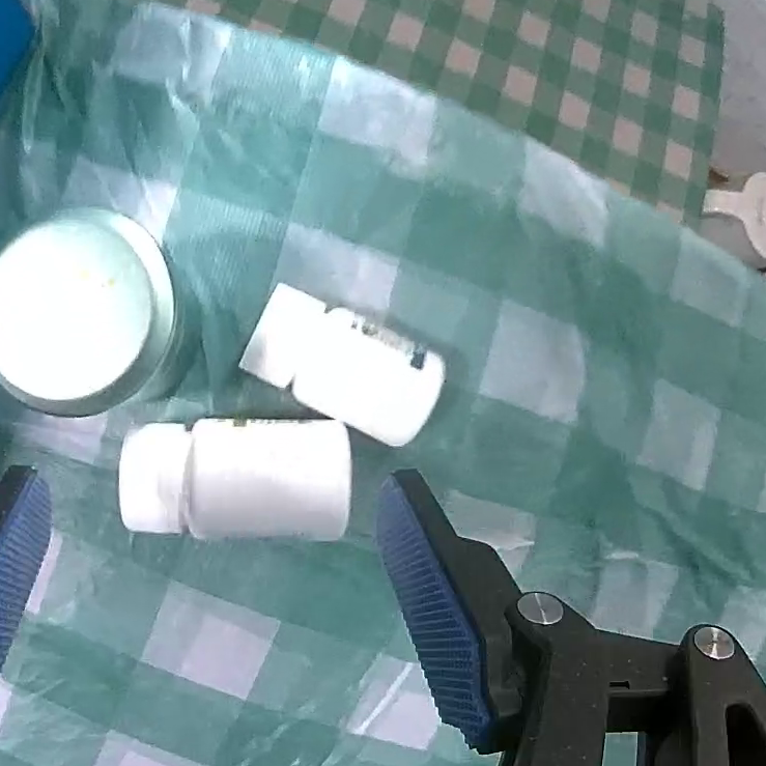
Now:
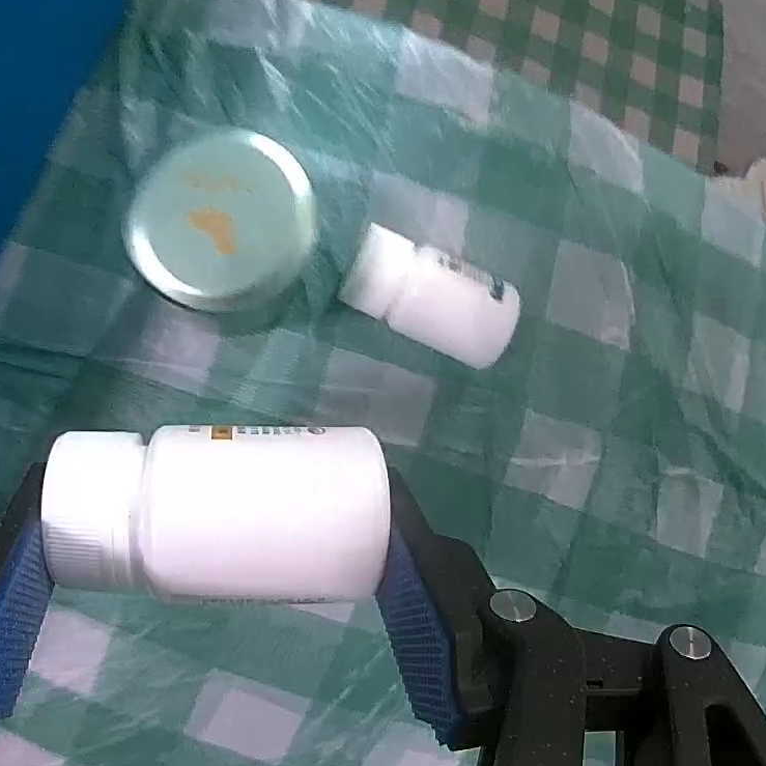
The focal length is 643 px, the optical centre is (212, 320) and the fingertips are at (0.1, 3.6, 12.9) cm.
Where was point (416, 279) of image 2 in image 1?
[324, 346]
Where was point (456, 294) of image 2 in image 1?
[370, 363]
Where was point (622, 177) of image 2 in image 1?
[581, 230]
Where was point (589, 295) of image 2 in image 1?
[532, 364]
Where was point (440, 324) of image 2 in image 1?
[350, 397]
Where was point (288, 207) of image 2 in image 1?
[144, 286]
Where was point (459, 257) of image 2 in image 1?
[380, 321]
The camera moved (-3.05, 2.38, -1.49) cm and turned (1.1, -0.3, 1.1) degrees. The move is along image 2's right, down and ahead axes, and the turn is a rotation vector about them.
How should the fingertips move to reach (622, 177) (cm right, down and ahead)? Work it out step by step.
Match in image 1: (581, 230)
Lens distortion: too large to triangulate
Depth by eye: about 19.8 cm
Right of the camera: about 15.2 cm
Down from the camera: about -5.3 cm
From the fingertips = (right, down, depth) - fingertips = (15.2, -5.3, 19.8) - (0.1, 3.6, 12.9) = (15.1, -8.9, 6.9) cm
Would closing now pinch that exact spot? no
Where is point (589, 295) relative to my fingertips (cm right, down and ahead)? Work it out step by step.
Match in image 1: (532, 364)
Lens distortion: too large to triangulate
Depth by eye: about 19.7 cm
Right of the camera: about 13.2 cm
Down from the camera: about -0.8 cm
From the fingertips = (right, down, depth) - fingertips = (13.2, -0.8, 19.7) - (0.1, 3.6, 12.9) = (13.1, -4.4, 6.8) cm
Would closing now pinch that exact spot? no
